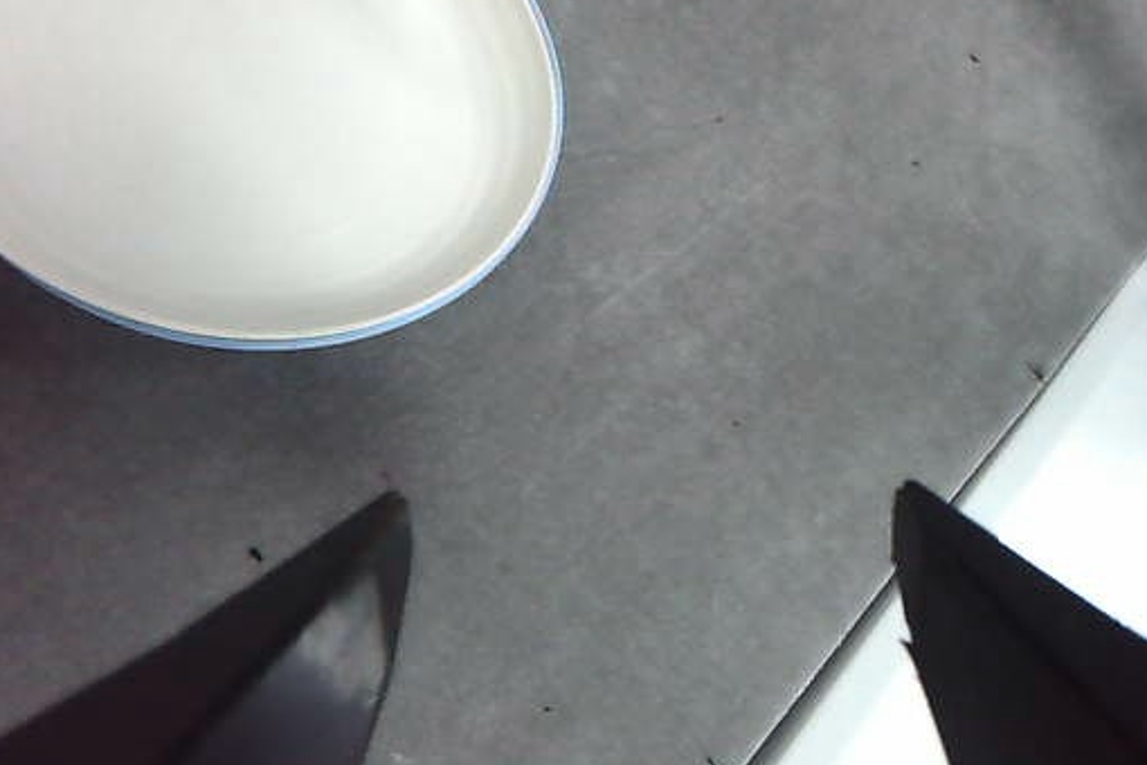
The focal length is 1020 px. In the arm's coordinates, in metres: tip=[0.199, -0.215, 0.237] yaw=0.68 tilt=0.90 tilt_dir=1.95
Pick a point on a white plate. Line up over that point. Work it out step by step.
White plate: at (210, 46)
Where the gripper would land: (410, 698)
Error right in the image ≈ -0.088 m
Error up in the image ≈ 0.186 m
Image right, in the arm's axes = (cos(yaw), sin(yaw)) = (cos(0.68), sin(0.68)) = (0.778, 0.629)
Image up, in the arm's axes = (-sin(yaw), cos(yaw)) = (-0.629, 0.778)
Move = error right × image right + error up × image up = -0.088 × (0.778, 0.629) + 0.186 × (-0.629, 0.778) = (-0.185, 0.089) m
Target = tip + move = (0.199, -0.215) + (-0.185, 0.089) = (0.014, -0.126) m
Distance to move = √((-0.185)² + 0.089²) = 0.205 m
Lined up before moving (within 0.02 m)? 0.205 ≥ 0.02, so no
